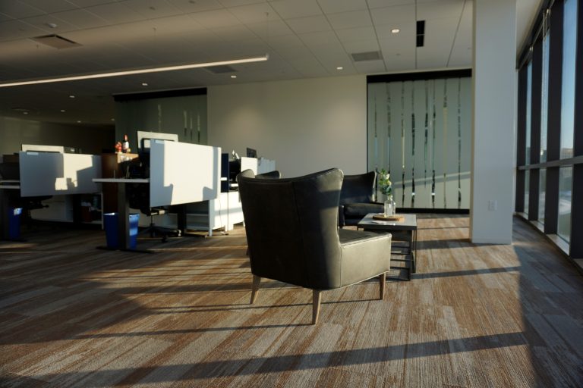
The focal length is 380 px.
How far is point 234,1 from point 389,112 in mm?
4758

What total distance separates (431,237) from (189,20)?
4.71 meters

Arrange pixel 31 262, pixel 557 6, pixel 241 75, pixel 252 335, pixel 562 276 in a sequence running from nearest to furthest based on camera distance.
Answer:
pixel 252 335
pixel 562 276
pixel 31 262
pixel 557 6
pixel 241 75

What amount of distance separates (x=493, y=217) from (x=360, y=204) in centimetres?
170

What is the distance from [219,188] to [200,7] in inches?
98.7

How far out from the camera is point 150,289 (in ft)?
10.0

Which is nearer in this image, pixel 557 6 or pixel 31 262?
pixel 31 262

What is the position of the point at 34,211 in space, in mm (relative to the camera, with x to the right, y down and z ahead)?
(-4523, 314, 6766)

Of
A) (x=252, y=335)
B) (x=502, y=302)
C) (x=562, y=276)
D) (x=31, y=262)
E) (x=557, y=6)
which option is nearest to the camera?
(x=252, y=335)

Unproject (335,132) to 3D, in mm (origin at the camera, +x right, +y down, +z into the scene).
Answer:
(1019, -1426, 8969)

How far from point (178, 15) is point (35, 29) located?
2.37 meters

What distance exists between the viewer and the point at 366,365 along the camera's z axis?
1.81 meters

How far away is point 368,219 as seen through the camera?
12.4 ft

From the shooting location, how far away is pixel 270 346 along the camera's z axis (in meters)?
2.02

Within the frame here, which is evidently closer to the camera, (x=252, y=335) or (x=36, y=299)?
(x=252, y=335)

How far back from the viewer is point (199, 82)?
944 cm

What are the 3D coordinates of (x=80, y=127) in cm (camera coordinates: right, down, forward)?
(-958, -301, 1742)

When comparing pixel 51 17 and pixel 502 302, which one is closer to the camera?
pixel 502 302

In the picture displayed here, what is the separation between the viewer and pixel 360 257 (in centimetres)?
244

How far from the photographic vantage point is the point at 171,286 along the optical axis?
3133mm

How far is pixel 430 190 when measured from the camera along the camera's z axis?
338 inches

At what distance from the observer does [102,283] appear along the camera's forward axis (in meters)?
3.22

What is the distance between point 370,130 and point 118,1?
5.65 metres
